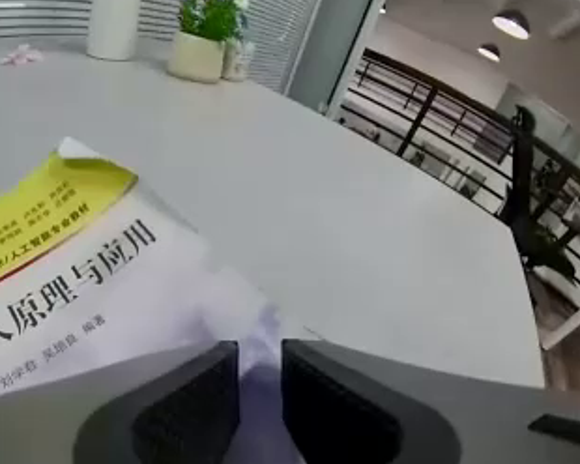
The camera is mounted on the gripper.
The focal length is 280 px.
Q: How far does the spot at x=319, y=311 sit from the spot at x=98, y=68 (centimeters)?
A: 49.2 cm
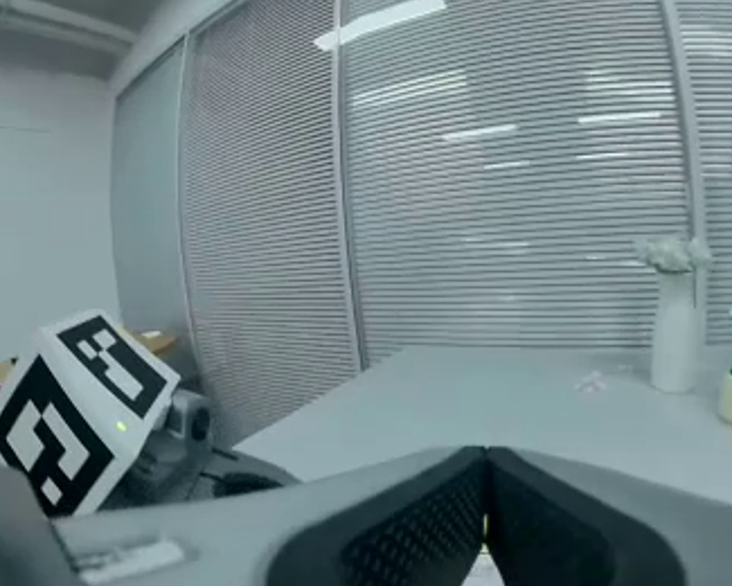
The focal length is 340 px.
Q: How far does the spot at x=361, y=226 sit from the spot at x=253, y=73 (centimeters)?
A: 93.3 cm
